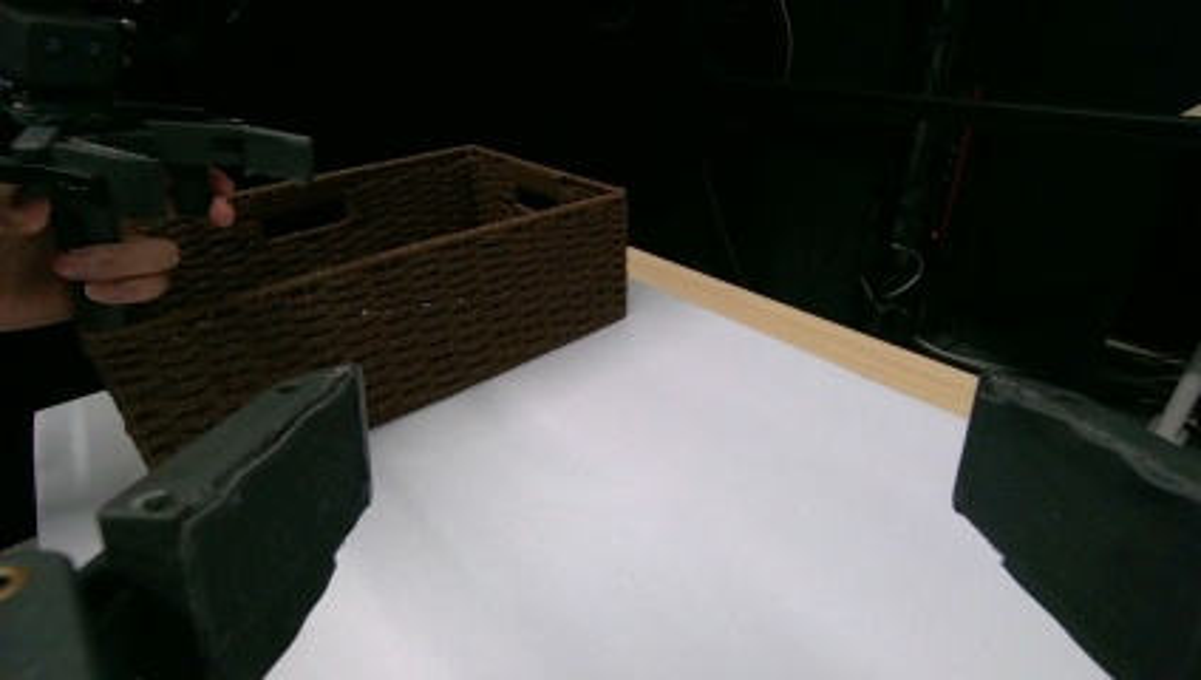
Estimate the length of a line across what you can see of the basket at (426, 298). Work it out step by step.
Real size: about 37.2 cm
Edge pixels: (89, 355), (624, 241)
Size in pixels = sqrt((624 - 89)^2 + (355 - 241)^2) = 547 px
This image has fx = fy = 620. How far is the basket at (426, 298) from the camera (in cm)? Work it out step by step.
Distance from the camera = focal length * real size / size in pixels = 620 * 37.2 / 547 = 42.2 cm
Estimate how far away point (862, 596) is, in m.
0.306
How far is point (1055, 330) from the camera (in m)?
1.360
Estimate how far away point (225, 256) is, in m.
0.570
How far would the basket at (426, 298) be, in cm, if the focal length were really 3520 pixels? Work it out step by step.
Distance from the camera = focal length * real size / size in pixels = 3520 * 37.2 / 547 = 239.4 cm
